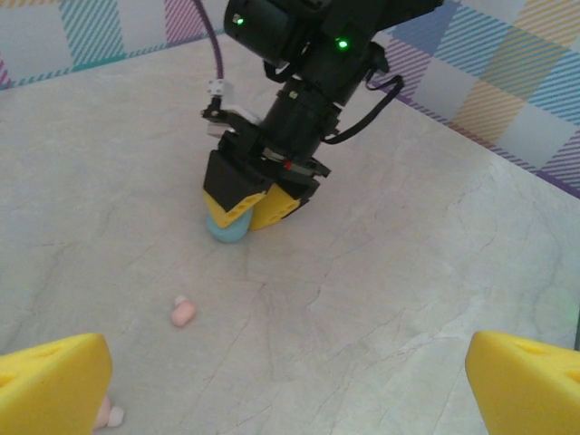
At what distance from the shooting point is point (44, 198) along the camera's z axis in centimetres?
35.5

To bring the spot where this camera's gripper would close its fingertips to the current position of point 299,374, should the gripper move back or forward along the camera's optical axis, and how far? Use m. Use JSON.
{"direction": "forward", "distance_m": 0.199}

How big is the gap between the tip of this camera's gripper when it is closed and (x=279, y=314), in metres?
0.237

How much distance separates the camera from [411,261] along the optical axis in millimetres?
400

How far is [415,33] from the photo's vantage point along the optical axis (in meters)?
0.641

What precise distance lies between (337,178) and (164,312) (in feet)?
0.900

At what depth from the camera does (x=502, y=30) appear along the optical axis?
563mm

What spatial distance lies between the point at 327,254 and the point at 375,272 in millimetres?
54

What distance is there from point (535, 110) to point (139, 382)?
2.259 feet

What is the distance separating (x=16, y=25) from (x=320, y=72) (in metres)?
0.428

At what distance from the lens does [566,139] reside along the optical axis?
580 millimetres

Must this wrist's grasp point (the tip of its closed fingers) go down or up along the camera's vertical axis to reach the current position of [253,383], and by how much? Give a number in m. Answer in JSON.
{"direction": "down", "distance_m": 0.095}

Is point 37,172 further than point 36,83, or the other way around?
point 36,83

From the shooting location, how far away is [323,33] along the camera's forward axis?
273 millimetres

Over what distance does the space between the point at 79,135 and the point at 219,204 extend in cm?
23.6

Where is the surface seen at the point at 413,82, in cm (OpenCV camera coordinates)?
(25.0, -26.3, 68.5)

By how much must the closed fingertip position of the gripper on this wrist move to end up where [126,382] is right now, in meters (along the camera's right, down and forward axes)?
(-0.119, 0.087, 0.169)

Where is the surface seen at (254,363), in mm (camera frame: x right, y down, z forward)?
(-25, 119, 291)

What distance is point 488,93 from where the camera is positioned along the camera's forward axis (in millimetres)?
616

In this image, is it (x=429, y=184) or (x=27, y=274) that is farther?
(x=429, y=184)

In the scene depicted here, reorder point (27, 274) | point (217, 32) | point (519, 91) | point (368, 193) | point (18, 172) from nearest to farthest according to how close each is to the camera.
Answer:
point (27, 274)
point (18, 172)
point (368, 193)
point (519, 91)
point (217, 32)

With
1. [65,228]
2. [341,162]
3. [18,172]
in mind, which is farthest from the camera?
[341,162]

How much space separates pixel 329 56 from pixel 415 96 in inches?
19.01

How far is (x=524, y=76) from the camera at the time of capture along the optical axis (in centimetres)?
57.4

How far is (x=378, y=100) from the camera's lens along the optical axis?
644mm

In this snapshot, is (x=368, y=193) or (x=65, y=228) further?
(x=368, y=193)

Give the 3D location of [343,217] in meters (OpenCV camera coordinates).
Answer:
(0.070, -0.002, 0.425)
